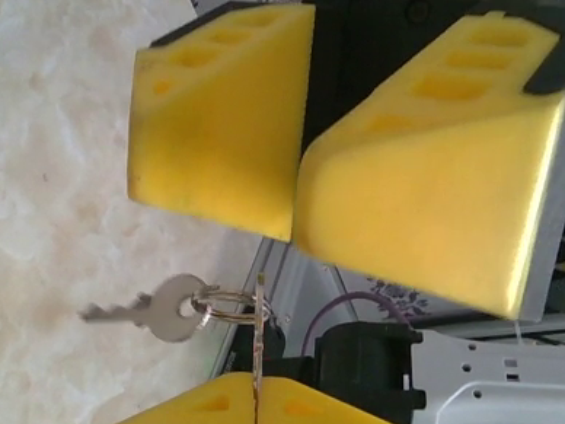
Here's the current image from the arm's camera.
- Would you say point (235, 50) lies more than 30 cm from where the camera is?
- No.
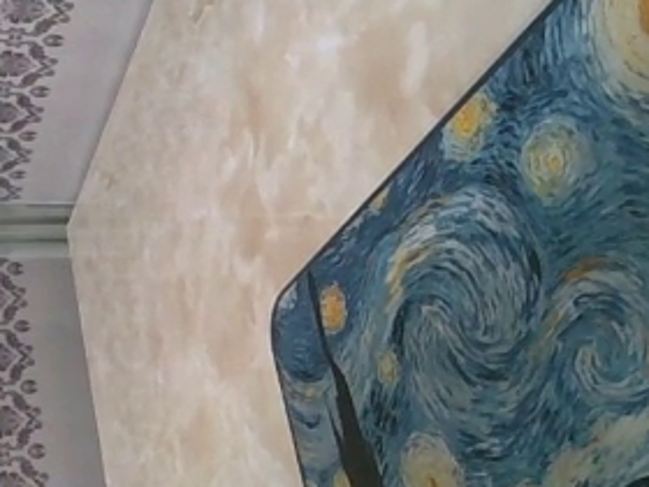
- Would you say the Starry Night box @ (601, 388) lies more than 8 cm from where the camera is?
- Yes.
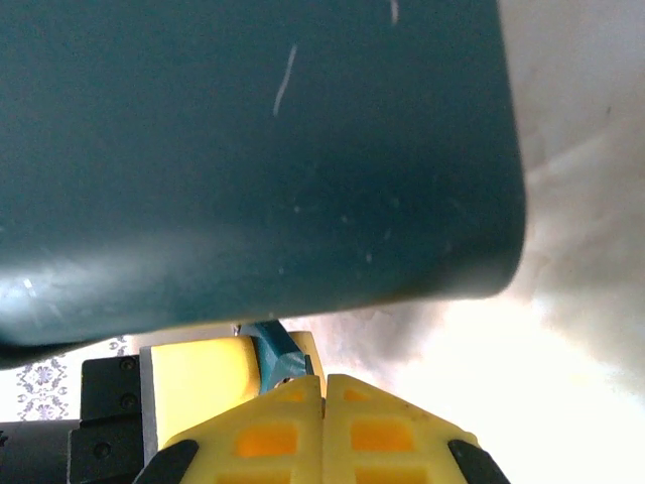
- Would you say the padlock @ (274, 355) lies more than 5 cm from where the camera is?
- Yes.
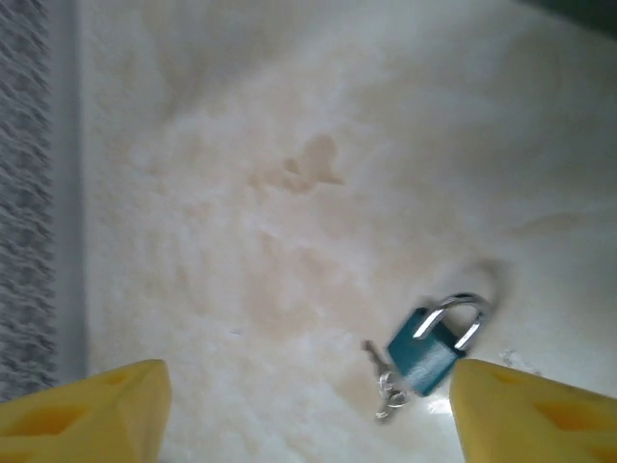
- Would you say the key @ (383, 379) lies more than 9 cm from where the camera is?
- Yes.
